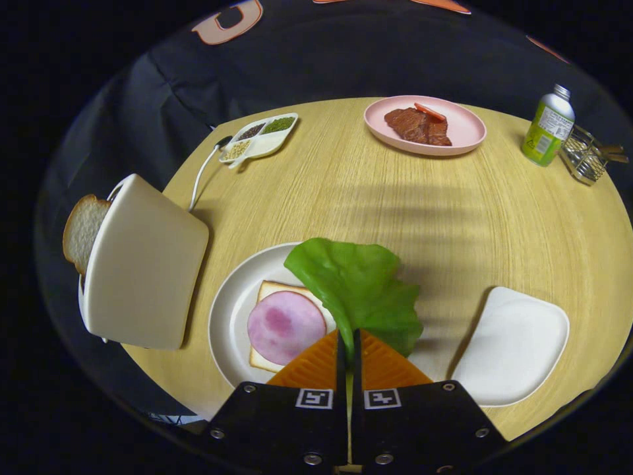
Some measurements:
From the viewpoint of this photo, the bread at x=267, y=290 is 206 millimeters away.
Looking through the camera, the table at x=450, y=218 is about 208 millimeters away.
Depth comparison of the surface at x=361, y=348 and the spice dish at x=259, y=136: the farther is the spice dish at x=259, y=136.
The distance from the camera to the surface at x=407, y=118 comes out to 274 millimeters.
From where the picture was taken, the pink plate at x=465, y=128 is about 261 millimeters away.
The white tray at x=513, y=343 sits 115 millimeters from the camera.
From the viewpoint of this photo, the surface at x=412, y=202 is 233 millimeters away.
Taking depth into account, the surface at x=258, y=121 and the surface at x=190, y=179 are 223 millimeters apart.
